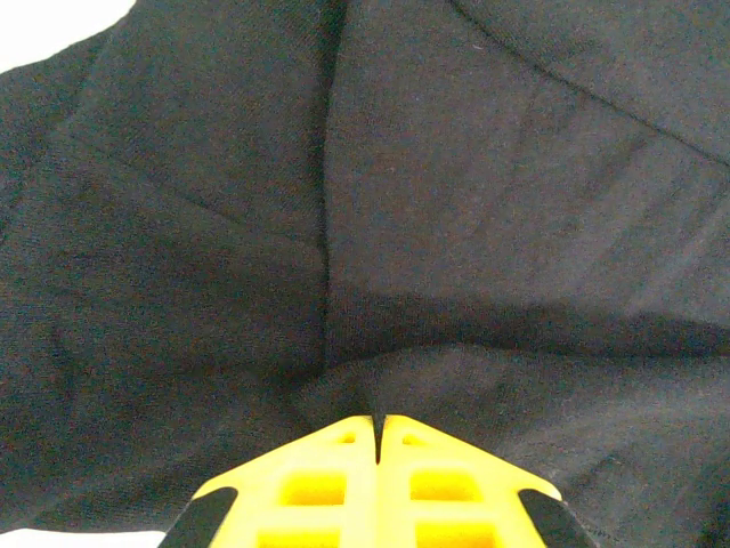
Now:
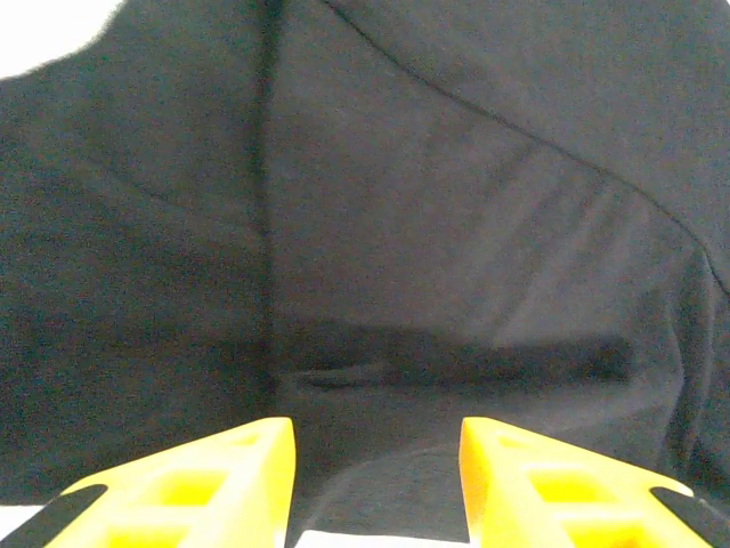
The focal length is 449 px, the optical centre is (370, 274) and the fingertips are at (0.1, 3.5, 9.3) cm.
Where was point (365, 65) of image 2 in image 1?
[451, 40]
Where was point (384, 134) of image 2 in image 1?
[468, 122]
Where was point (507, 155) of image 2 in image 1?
[614, 147]
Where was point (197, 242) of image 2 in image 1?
[248, 255]
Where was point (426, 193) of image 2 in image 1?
[512, 195]
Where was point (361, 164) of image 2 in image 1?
[436, 160]
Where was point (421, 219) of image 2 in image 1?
[504, 227]
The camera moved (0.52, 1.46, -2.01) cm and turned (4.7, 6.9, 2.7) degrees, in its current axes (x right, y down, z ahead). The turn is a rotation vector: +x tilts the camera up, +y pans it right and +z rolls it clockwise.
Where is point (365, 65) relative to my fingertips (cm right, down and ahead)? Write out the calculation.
Match in image 1: (451, 40)
Lens distortion: small
Without the rotation = (451, 40) rotated by (-4.7, -6.9, -2.7) degrees = (384, 85)
Shift in y = 85 - 65 = 20 px
Pixels from centre = 85 - 274 = -189 px
Depth = (focal length × move down - pixels from centre × move ahead) / shift = (449 × 1.46 - (-189) × (-2.01)) / 20 = (655.54 - 379.89) / 20 = 275.65 / 20 = 13.8 cm
Right of the camera = (x - centre x) × depth / focal length = (365 - 370) × 13.8 / 449 = -0.2 cm
Down from the camera = (y - centre y) × depth / focal length = (65 - 274) × 13.8 / 449 = -6.4 cm
Offset = (right, down, depth) - fingertips = (-0.2, -6.4, 13.8) - (0.1, 3.5, 9.3) = (-0.3, -9.9, 4.5) cm
Would the fingertips close on that exact spot? no
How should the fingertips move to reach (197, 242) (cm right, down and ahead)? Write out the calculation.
Match in image 1: (248, 255)
Lens distortion: small
Without the rotation = (248, 255) rotated by (-4.7, -6.9, -2.7) degrees = (188, 299)
Shift in y = 299 - 242 = 57 px
Pixels from centre = 299 - 274 = 25 px
Depth = (focal length × move down - pixels from centre × move ahead) / shift = (449 × 1.46 - 25 × (-2.01)) / 57 = (655.54 - (-50.25)) / 57 = 705.79 / 57 = 12.4 cm
Right of the camera = (x - centre x) × depth / focal length = (197 - 370) × 12.4 / 449 = -4.8 cm
Down from the camera = (y - centre y) × depth / focal length = (242 - 274) × 12.4 / 449 = -0.9 cm
Offset = (right, down, depth) - fingertips = (-4.8, -0.9, 12.4) - (0.1, 3.5, 9.3) = (-4.9, -4.4, 3.1) cm
Would the fingertips close on that exact spot? no
